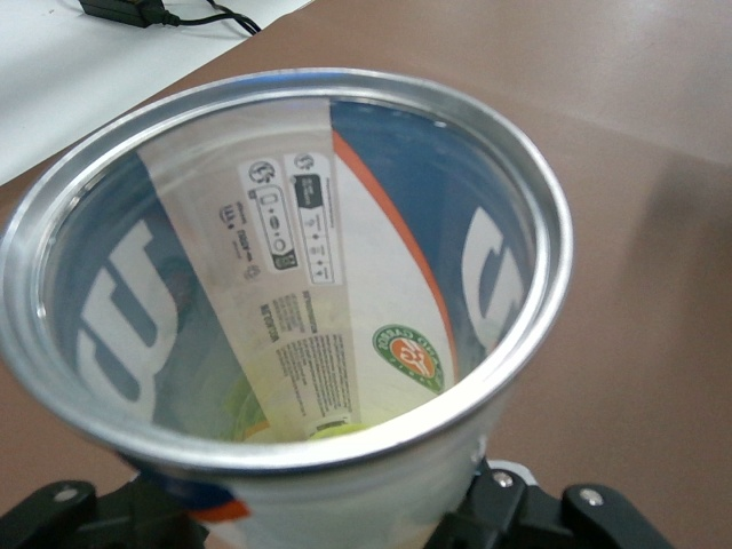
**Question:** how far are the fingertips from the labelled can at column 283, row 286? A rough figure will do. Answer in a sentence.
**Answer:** Measured at the fingertips, my distance to the labelled can at column 283, row 286 is 6 cm.

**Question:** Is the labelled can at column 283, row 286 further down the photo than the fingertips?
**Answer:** No.

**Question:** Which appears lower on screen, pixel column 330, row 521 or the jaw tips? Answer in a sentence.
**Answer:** In the image, pixel column 330, row 521 appears lower than the jaw tips.

